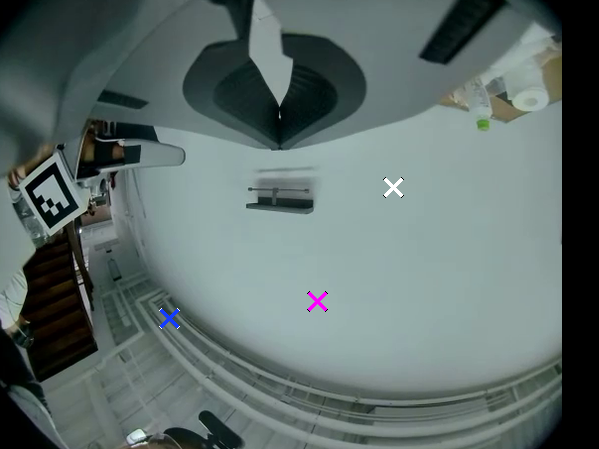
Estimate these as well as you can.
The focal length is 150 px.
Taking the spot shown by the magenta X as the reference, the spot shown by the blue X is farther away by 92.8 centimetres.
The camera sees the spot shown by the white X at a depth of 45.8 centimetres.
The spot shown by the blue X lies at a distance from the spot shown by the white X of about 275.8 centimetres.
